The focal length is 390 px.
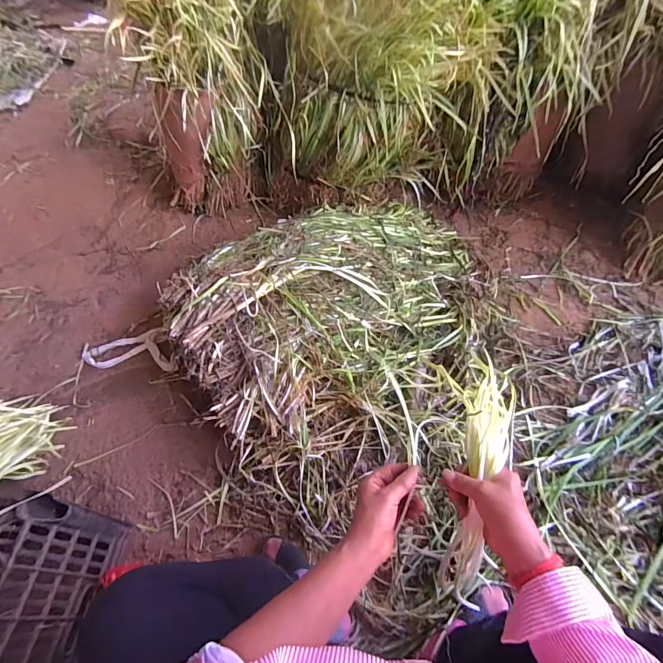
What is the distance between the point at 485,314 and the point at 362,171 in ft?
1.633

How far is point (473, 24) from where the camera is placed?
2.582 feet

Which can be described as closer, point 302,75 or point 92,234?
point 302,75

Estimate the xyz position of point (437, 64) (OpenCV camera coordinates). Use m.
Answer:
(0.222, -0.560, 0.813)

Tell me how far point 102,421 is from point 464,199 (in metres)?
1.141

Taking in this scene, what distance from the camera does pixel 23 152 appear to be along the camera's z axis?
151.6 centimetres

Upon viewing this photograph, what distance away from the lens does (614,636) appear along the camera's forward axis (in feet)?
1.089

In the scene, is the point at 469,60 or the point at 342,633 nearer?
the point at 342,633

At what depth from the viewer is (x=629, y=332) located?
928mm

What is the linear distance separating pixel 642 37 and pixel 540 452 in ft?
2.774

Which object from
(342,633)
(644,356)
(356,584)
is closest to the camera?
(356,584)

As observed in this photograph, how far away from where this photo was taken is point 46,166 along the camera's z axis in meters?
1.473

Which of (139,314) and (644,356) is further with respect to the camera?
(139,314)

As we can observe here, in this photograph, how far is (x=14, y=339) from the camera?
1090 millimetres

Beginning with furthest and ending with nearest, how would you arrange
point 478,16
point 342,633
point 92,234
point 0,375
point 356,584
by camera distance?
point 92,234
point 0,375
point 478,16
point 342,633
point 356,584

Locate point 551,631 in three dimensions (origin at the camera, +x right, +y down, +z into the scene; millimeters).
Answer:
(197, 269, 348)

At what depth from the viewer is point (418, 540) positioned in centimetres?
75.1

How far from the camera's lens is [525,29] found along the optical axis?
0.784 m

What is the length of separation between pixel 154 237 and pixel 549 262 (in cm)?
118.8

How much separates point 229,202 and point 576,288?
104.7cm

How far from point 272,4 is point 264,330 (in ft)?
2.376

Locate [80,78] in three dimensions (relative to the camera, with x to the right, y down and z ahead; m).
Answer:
(-1.146, -1.156, 1.771)

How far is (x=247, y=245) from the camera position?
0.905 m
